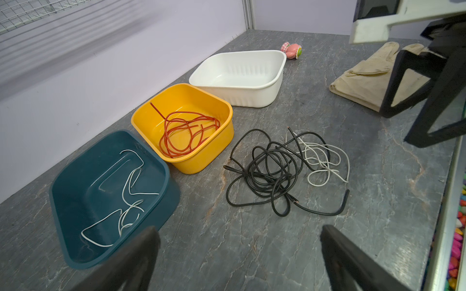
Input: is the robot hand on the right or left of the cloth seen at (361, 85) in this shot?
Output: Left
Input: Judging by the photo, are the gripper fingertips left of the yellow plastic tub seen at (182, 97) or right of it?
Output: Right
